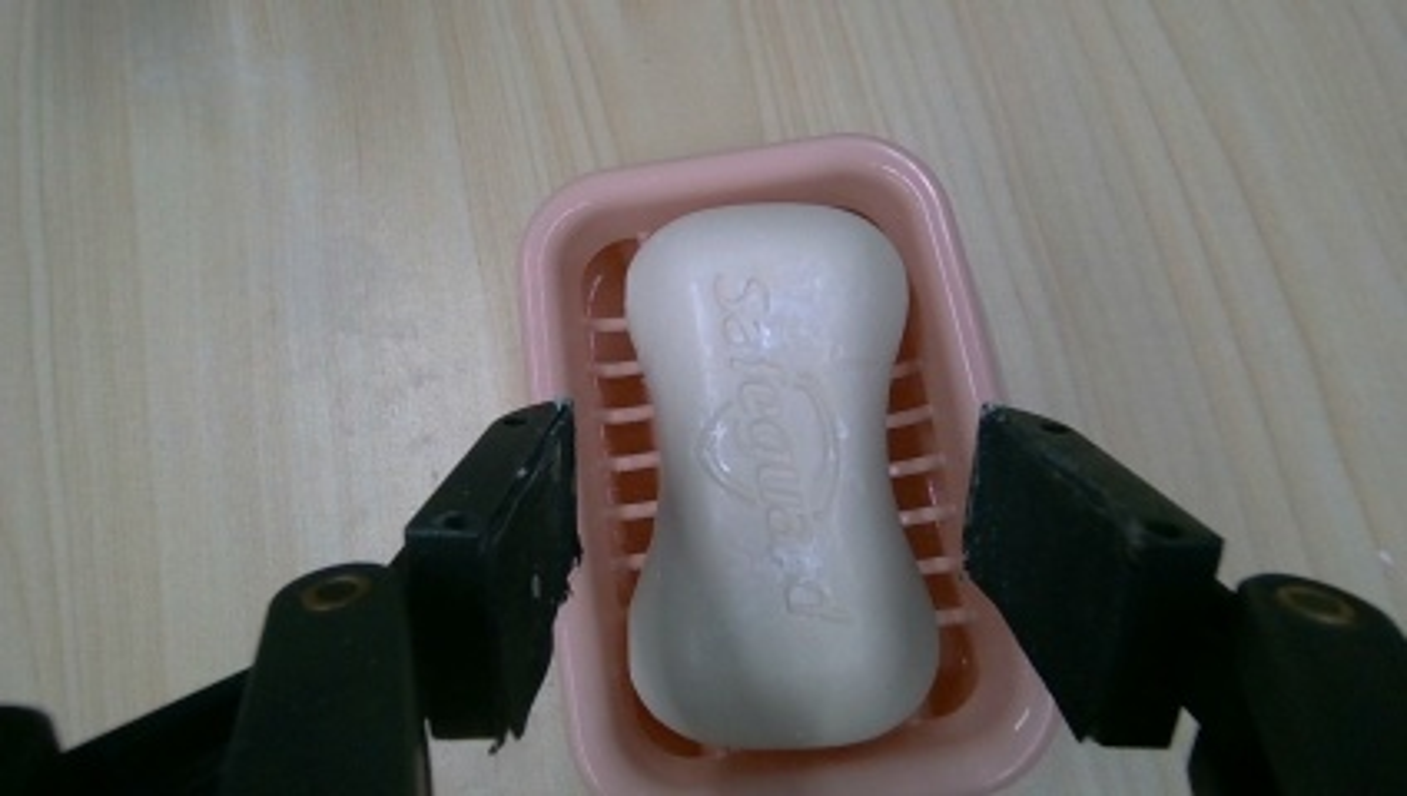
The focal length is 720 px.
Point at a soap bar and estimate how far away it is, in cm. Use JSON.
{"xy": [784, 631], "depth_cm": 10.9}
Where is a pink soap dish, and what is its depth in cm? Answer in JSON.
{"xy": [973, 737], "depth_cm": 12.0}
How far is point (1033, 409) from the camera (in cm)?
16.4
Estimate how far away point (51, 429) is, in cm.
17.1
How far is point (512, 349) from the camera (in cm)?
17.1
